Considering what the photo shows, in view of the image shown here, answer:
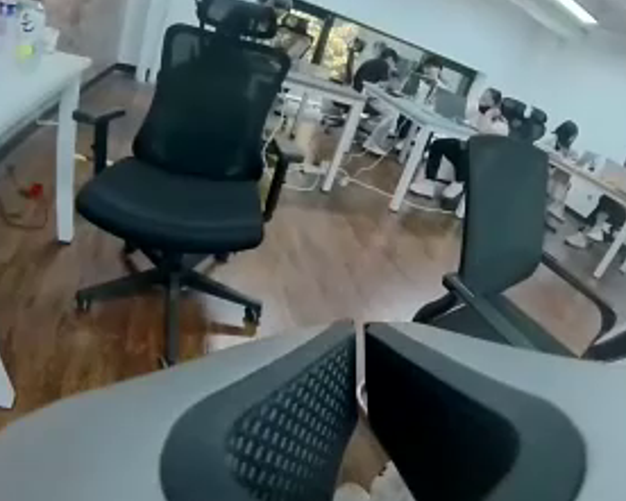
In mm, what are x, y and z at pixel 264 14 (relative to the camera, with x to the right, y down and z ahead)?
(-236, -974, 1216)

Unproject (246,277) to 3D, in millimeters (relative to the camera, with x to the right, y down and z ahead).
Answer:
(-294, 125, 1562)

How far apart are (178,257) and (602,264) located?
10.858 ft

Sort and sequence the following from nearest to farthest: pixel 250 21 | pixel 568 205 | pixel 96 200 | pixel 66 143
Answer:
pixel 96 200
pixel 66 143
pixel 250 21
pixel 568 205

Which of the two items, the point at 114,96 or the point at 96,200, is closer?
the point at 96,200

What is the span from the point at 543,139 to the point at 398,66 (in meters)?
1.934

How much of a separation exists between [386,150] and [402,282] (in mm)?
2017

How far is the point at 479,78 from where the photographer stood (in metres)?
4.253

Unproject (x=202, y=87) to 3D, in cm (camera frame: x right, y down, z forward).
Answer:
(-43.3, -59.1, 117.3)

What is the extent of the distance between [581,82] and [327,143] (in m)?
3.680

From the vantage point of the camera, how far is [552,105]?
3873mm

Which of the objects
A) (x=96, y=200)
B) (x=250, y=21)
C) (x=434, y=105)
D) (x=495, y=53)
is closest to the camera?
(x=96, y=200)

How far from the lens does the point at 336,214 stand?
7.445ft

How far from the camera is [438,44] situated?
12.412 feet

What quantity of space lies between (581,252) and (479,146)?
3.255m

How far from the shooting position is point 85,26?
198.7cm

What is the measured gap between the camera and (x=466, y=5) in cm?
348.8

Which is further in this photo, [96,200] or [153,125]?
[153,125]

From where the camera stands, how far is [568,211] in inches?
143.42

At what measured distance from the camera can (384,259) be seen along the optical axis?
6.570 feet

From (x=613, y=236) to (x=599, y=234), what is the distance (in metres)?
0.152

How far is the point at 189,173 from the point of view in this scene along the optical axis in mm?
1175
